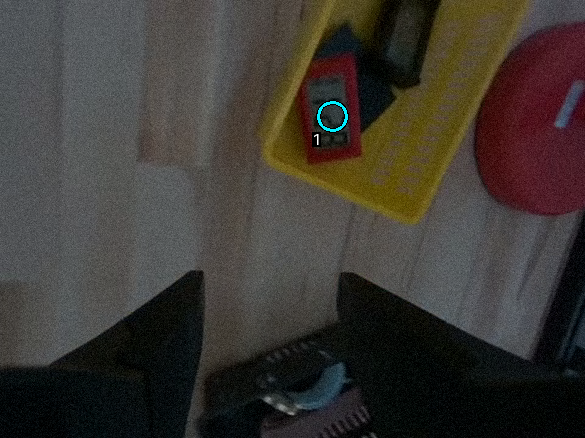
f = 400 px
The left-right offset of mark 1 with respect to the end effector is 49 mm to the right.
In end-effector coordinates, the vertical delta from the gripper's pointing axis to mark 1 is 32 mm up.
